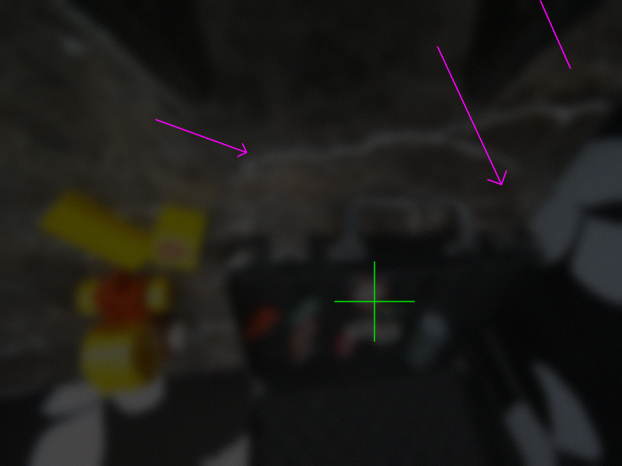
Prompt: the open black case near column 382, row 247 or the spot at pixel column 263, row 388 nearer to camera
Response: The open black case near column 382, row 247

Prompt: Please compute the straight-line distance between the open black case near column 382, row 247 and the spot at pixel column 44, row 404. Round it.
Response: 45 centimetres

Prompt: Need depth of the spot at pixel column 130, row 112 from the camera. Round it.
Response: 16 centimetres

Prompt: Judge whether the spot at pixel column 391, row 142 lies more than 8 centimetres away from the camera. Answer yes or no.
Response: Yes

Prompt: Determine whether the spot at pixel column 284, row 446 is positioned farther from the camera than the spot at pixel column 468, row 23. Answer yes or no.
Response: Yes

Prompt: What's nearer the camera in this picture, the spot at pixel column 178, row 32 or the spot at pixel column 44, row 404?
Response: The spot at pixel column 178, row 32

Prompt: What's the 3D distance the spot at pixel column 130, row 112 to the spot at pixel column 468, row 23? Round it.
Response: 19 centimetres

